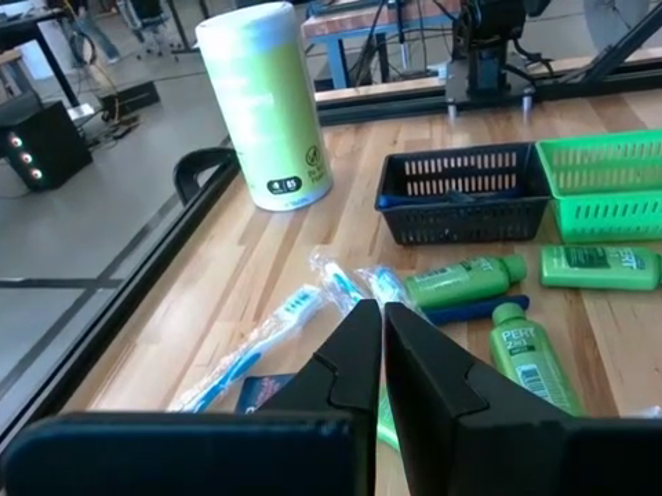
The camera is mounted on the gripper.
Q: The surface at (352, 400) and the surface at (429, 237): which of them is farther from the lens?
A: the surface at (429, 237)
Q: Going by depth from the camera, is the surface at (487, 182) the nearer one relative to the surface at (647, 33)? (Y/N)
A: Y
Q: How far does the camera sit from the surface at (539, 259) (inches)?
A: ~15.2 inches
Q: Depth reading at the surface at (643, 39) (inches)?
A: ~22.9 inches
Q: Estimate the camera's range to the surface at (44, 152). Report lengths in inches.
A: ~127.3 inches
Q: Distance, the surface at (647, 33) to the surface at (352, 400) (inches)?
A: ~28.8 inches
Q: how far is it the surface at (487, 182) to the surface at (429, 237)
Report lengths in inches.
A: ~4.2 inches
